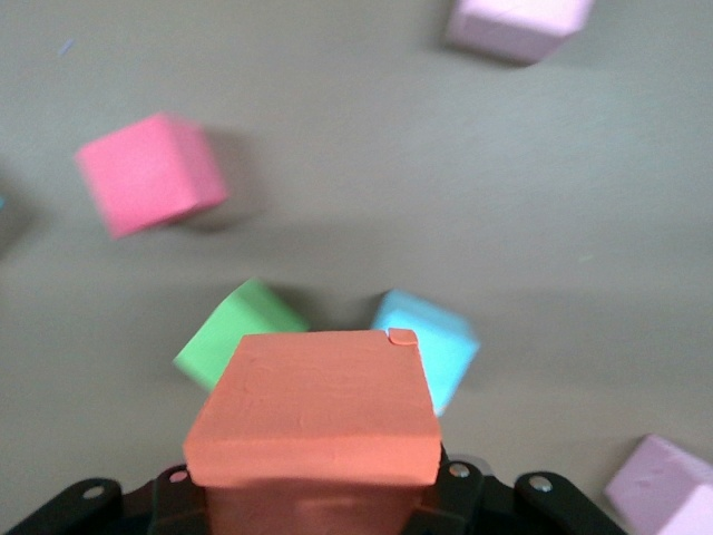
1. Sweeping the green block at [251, 311] closer to the light blue block at [449, 344]: fingers go on which side of the green block at [251, 311], left or right, in the camera view?
left
2. If this photo were printed on thin paper and viewed through the back against a light, would the light blue block at [449, 344] appear to the right or left of the green block at [251, 311]?
left
